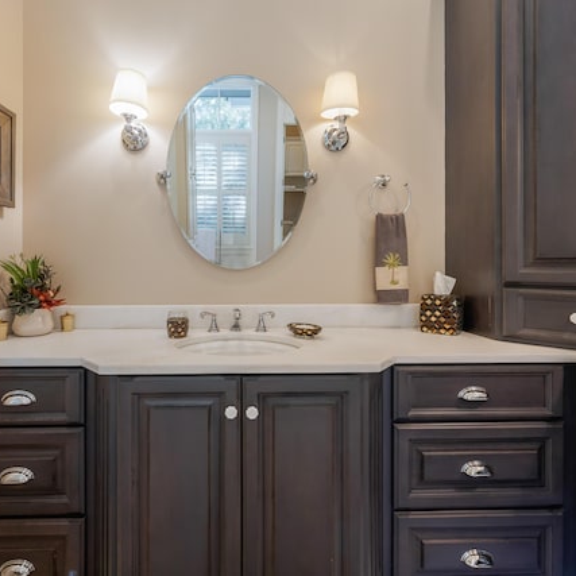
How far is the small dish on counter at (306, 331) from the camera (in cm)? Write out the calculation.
Edges: (287, 327), (322, 330)
True span ≈ 13.8 cm
Apparent span = √((322 - 287)² + (330 - 327)²) = 35 px
Focal length ≈ 380 px
Distance from the camera = focal length · true span / apparent span = 380 · 13.8 / 35 = 149.8 cm
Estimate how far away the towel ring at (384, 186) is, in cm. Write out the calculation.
Edges: (368, 195), (412, 195)
True span ≈ 19.6 cm
Apparent span = 412 - 368 = 44 px
Distance from the camera = focal length · true span / apparent span = 380 · 19.6 / 44 = 169.3 cm
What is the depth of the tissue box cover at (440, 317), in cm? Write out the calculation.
Edges: (418, 314), (463, 314)
True span ≈ 17.9 cm
Apparent span = 463 - 418 = 45 px
Distance from the camera = focal length · true span / apparent span = 380 · 17.9 / 45 = 151.2 cm
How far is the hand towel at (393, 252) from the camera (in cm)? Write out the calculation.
Edges: (390, 213), (391, 303)
True span ≈ 39.3 cm
Apparent span = √((391 - 390)² + (303 - 213)²) = 90 px
Distance from the camera = focal length · true span / apparent span = 380 · 39.3 / 90 = 165.9 cm
